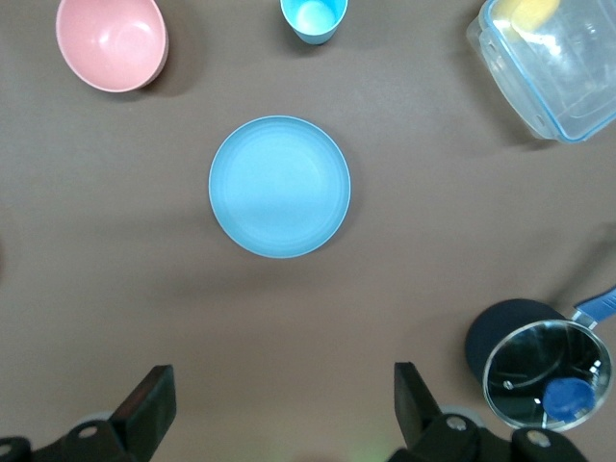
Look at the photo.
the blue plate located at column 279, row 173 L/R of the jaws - Left.
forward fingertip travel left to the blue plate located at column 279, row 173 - 15 inches.
